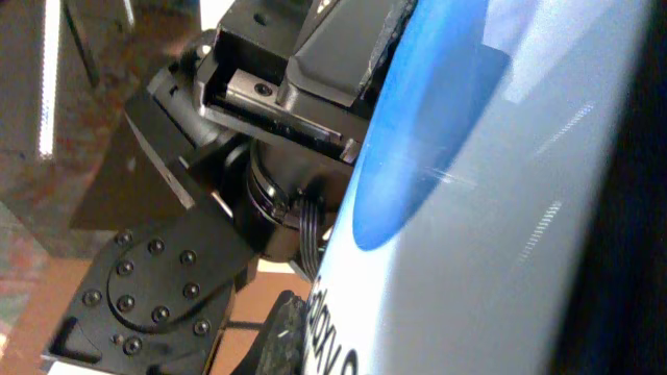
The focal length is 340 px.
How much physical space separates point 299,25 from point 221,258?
0.318ft

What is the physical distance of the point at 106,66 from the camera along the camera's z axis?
7.636 ft

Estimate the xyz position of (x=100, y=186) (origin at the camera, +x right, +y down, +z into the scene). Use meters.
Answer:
(-0.648, 0.001, 0.945)

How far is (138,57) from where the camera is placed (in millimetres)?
2345

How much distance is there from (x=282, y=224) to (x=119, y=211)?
3.081 ft

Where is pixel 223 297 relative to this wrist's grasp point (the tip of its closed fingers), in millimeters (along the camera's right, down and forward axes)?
(-45, 12, 46)

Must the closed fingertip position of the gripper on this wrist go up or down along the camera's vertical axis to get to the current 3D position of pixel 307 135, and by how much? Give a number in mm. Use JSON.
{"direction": "up", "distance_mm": 51}

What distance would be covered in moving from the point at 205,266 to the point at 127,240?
0.034 m

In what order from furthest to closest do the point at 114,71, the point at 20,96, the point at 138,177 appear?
the point at 114,71 → the point at 20,96 → the point at 138,177

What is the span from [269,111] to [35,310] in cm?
95.1

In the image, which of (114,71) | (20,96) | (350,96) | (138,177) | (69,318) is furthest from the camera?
(114,71)

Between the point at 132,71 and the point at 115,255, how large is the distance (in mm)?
2722

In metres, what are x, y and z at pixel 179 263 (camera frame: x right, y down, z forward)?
(-0.062, 0.032, 0.139)

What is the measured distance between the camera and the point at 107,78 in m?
2.361

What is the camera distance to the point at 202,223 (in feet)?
0.485

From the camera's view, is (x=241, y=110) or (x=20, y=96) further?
(x=20, y=96)

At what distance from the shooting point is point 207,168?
16.8 cm

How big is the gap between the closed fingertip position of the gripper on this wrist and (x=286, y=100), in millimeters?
61

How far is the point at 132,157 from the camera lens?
1.015 m

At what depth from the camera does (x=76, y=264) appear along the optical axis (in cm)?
83.3

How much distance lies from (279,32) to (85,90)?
2838 millimetres

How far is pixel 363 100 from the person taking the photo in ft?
0.319

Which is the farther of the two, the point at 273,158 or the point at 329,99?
the point at 273,158

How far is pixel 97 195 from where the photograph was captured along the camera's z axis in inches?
36.60

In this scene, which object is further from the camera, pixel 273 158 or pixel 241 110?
pixel 273 158

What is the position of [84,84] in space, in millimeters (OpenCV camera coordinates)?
(-1697, -703, 2315)
